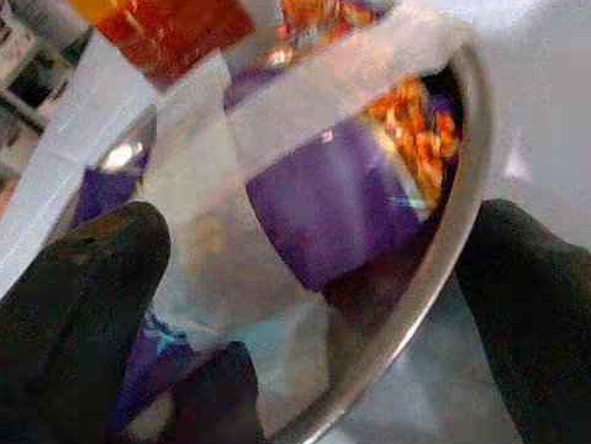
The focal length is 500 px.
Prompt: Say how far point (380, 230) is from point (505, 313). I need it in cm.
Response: 3 cm

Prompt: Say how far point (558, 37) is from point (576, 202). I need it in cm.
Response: 5 cm

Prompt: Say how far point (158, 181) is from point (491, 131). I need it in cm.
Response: 8 cm

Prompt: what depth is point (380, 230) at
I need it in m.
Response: 0.10 m

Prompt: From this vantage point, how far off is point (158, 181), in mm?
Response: 126 mm

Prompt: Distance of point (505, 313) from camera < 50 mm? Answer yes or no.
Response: no

